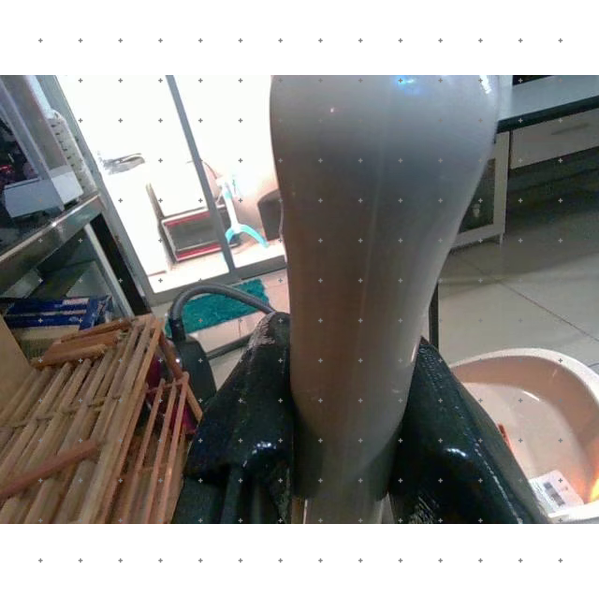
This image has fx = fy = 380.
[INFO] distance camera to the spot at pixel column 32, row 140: 109.4 cm
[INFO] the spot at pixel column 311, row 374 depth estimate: 5.8 cm
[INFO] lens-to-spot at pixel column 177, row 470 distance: 99.3 cm
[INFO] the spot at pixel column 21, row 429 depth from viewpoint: 65.7 cm
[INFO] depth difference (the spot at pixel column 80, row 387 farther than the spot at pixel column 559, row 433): 22.5 cm
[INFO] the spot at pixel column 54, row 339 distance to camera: 93.1 cm
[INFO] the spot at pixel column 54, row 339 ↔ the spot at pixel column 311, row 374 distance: 106.7 cm
